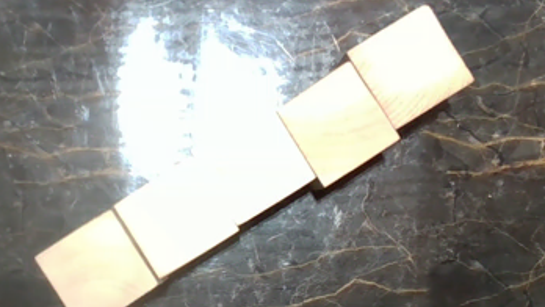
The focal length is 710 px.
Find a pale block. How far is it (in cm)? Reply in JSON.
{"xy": [335, 119], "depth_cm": 37.3}
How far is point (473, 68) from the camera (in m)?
0.422
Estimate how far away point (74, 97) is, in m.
0.423
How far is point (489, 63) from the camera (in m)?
0.422
